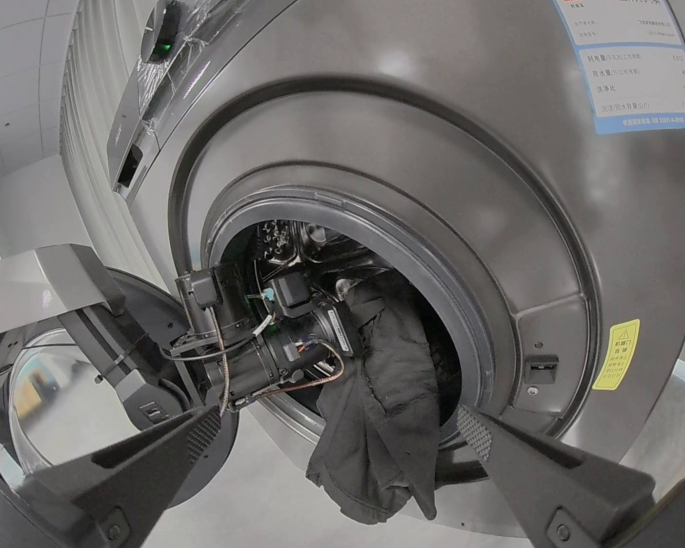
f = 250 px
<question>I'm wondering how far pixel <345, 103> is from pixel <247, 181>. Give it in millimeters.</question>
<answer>104</answer>
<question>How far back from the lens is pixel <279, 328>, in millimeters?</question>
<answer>224</answer>
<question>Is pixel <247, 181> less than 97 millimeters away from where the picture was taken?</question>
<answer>nope</answer>
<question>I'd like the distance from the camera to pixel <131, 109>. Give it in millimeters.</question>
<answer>196</answer>
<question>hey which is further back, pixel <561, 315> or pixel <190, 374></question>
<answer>pixel <190, 374></answer>
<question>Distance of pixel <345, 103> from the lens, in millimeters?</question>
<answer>124</answer>
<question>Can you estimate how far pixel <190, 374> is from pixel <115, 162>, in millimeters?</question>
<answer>319</answer>
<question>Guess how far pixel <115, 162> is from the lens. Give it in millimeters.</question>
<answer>264</answer>
